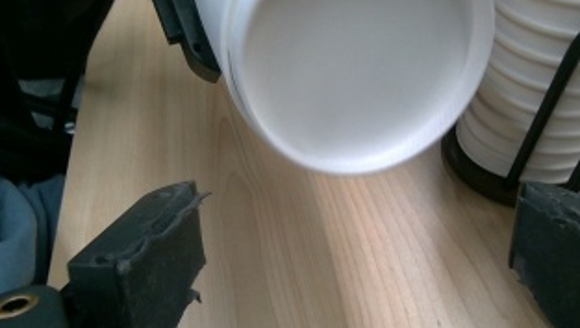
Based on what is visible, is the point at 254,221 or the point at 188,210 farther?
the point at 254,221

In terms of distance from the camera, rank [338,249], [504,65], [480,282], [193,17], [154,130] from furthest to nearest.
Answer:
[154,130]
[338,249]
[480,282]
[504,65]
[193,17]

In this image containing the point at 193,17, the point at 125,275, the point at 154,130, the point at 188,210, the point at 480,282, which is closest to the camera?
the point at 125,275

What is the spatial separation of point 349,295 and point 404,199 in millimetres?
74

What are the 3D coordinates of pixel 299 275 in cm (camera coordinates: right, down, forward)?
(0.6, 6.6, 23.5)

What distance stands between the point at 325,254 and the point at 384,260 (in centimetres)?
3.5

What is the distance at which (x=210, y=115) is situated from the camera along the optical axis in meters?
0.338

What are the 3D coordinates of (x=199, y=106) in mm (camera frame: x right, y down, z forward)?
(-75, -48, 348)

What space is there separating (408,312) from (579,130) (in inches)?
5.04

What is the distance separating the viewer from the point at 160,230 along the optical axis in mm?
76

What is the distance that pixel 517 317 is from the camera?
0.197 meters

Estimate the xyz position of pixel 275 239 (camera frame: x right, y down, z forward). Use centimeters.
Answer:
(-0.9, 4.8, 25.3)

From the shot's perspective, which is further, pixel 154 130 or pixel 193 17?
pixel 154 130

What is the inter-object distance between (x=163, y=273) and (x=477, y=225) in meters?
0.210

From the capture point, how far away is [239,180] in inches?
11.38

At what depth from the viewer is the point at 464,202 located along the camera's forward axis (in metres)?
0.245

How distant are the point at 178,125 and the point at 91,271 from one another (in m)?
0.283

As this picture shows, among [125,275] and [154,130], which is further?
[154,130]

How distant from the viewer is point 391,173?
0.885 feet

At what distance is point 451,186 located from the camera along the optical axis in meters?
0.255

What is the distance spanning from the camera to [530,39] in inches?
6.79

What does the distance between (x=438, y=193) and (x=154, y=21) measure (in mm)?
354

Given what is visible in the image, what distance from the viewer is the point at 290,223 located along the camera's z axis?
259 mm
